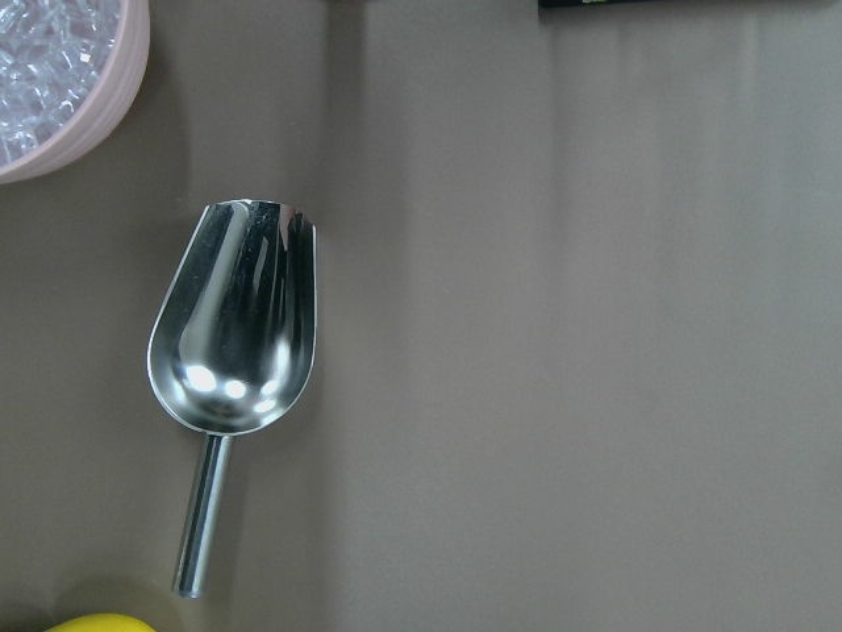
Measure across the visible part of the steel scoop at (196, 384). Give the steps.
Real span ≈ 8.2 cm
Endpoints: (148, 365), (278, 418)
Apparent span = √((278 - 148)² + (418 - 365)²) = 140 px
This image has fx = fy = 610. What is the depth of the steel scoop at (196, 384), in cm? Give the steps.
Distance from the camera = focal length · real span / apparent span = 610 · 8.2 / 140 = 35.7 cm
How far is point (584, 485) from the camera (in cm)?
40.6
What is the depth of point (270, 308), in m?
0.38
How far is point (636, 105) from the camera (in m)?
0.40
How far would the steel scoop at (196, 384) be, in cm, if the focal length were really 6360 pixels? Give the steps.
Distance from the camera = focal length · real span / apparent span = 6360 · 8.2 / 140 = 372.5 cm
